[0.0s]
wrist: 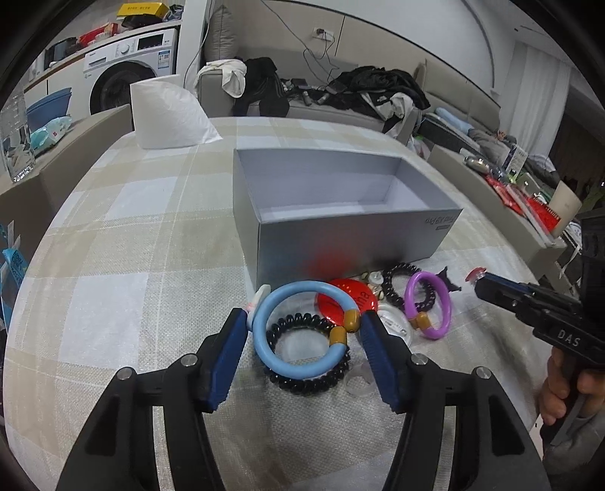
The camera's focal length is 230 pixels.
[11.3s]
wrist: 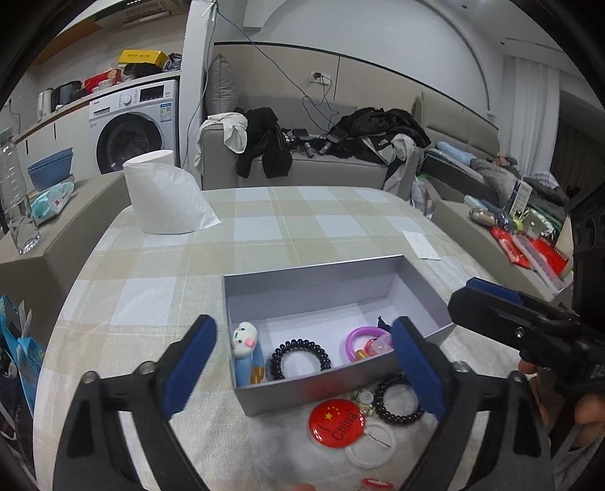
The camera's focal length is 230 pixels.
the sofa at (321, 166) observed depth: 1.169 m
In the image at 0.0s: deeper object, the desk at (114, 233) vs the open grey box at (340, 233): the desk
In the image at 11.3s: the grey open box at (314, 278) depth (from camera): 0.206 m
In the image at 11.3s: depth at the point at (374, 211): 0.465 m
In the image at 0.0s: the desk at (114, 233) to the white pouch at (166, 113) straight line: 0.219 m
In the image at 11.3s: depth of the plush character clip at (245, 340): 0.134 m
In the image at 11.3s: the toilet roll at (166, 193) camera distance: 0.300 m
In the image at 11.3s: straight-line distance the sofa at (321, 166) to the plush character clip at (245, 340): 1.172 m
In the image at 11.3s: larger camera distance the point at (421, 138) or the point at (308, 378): the point at (421, 138)
